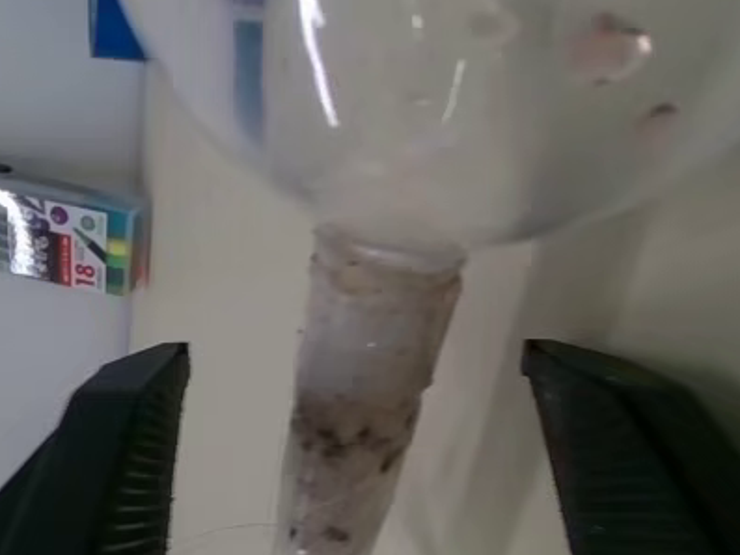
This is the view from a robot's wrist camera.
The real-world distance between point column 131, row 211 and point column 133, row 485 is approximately 432 mm.
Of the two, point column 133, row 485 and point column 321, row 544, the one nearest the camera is point column 133, row 485.
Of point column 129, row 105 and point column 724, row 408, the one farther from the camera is point column 129, row 105.
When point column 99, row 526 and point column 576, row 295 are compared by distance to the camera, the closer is point column 99, row 526.
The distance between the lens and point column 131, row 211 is 472 mm.
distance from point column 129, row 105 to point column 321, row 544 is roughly 483 mm
